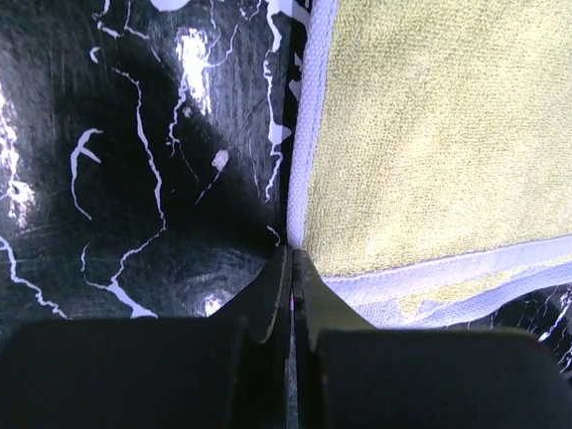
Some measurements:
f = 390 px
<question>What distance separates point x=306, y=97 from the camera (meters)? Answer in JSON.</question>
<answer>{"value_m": 0.121}</answer>
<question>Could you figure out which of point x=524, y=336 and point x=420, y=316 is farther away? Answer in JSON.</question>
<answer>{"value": "point x=420, y=316"}</answer>
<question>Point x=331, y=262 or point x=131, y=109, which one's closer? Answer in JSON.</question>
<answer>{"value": "point x=131, y=109"}</answer>
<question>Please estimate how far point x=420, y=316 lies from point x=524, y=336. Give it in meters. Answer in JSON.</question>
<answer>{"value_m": 0.184}</answer>
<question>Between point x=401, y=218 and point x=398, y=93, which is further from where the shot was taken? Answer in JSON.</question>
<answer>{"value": "point x=401, y=218"}</answer>
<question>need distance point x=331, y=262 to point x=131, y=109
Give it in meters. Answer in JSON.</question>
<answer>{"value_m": 0.094}</answer>
